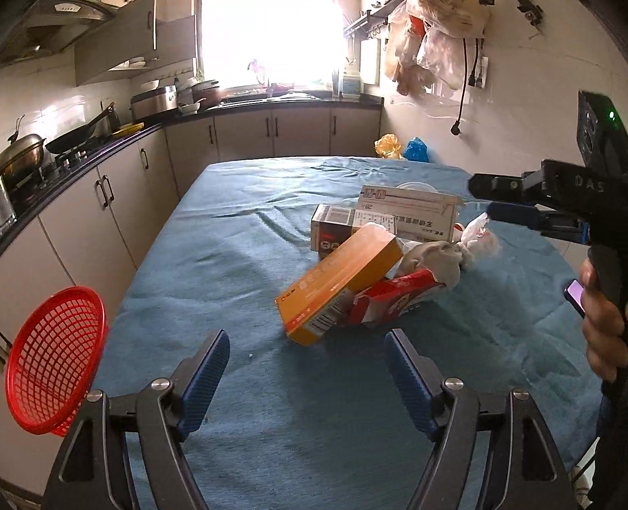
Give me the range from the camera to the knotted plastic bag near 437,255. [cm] 20.3 centimetres
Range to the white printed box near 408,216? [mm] 241 millimetres
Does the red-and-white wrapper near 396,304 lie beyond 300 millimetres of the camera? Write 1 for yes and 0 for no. 0
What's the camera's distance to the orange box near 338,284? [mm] 173 millimetres
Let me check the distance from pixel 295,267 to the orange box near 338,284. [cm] 10.4 centimetres
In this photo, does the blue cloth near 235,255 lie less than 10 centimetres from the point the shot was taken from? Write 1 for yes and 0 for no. 0
